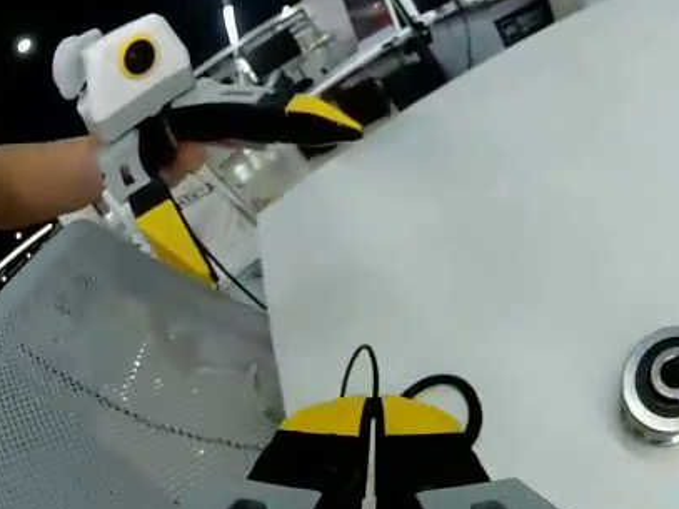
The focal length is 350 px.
In this image, the depth of point 162,326 is roughly 24.6 centimeters.
Between point 481,286 and point 241,379, the one more in the foreground is point 481,286.
From where the picture was taken, point 421,201 is about 29.6 centimeters away.
Looking through the camera, point 411,209 is about 29.4 centimeters away.
The real-world distance between point 481,286 and point 241,379 is approximately 18.6 centimeters.
